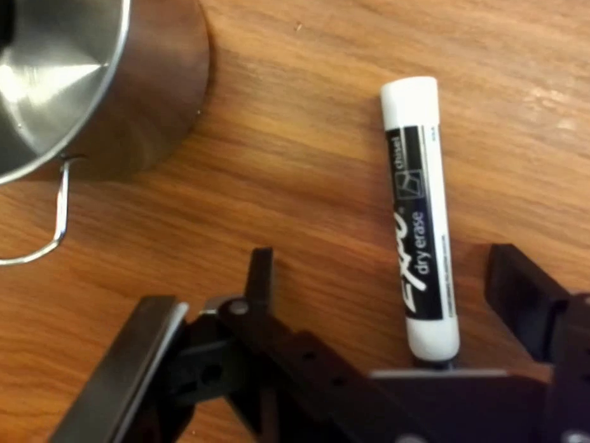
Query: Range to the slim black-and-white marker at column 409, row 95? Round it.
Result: ~0.16 m
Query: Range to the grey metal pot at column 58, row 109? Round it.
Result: ~0.19 m
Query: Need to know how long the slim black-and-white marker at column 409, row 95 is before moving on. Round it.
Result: ~0.10 m
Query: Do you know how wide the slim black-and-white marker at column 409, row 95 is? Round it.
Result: ~0.02 m
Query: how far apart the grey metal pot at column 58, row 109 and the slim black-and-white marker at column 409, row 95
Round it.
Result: ~0.14 m
